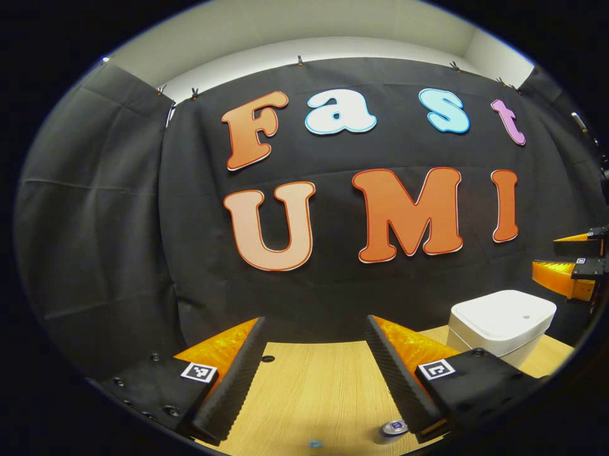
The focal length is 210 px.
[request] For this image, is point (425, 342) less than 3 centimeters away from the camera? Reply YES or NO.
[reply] NO
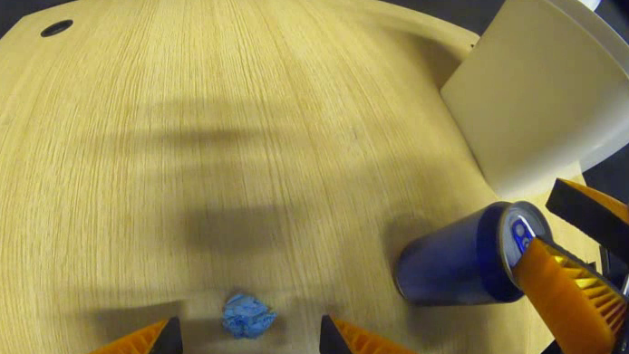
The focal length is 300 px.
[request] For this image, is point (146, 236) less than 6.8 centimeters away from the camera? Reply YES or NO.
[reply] NO
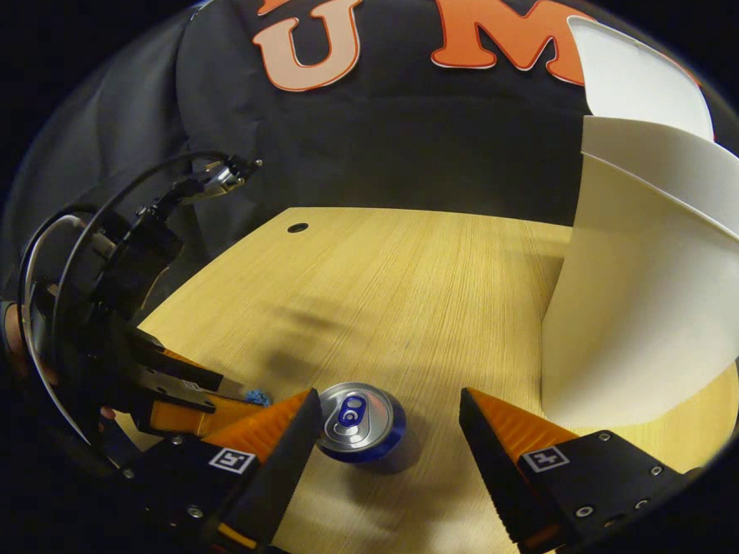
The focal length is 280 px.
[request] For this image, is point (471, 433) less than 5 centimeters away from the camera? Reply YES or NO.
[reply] NO
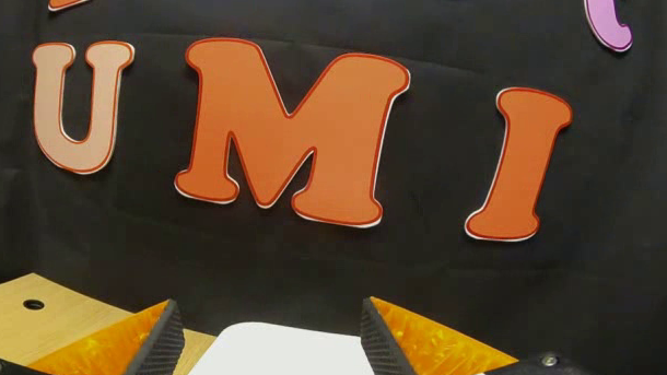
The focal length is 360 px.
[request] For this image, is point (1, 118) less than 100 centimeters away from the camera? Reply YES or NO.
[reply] YES
